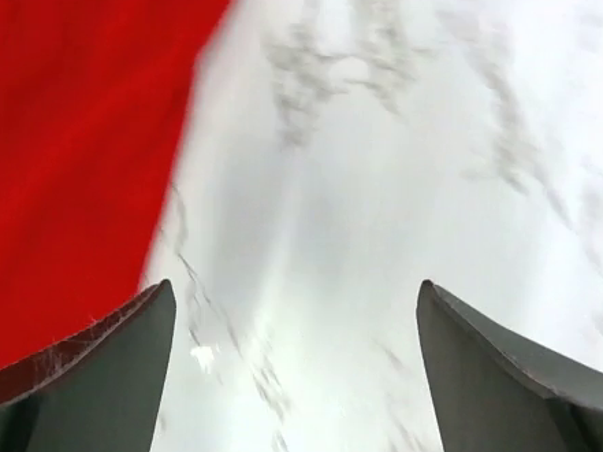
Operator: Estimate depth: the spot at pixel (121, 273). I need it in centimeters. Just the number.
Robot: 20.6
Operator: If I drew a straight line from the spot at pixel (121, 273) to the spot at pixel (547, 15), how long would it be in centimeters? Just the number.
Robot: 22.7
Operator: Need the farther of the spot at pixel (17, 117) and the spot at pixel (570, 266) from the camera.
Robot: spot at pixel (570, 266)
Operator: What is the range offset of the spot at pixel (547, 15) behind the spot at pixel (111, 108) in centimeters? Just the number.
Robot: 5.4
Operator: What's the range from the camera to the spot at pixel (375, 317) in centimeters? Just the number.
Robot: 23.9
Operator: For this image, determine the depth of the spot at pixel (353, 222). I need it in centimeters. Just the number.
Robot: 23.3
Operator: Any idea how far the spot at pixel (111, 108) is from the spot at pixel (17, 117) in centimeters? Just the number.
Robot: 3.3
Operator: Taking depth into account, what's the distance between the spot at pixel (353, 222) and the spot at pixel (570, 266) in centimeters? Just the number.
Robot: 11.8
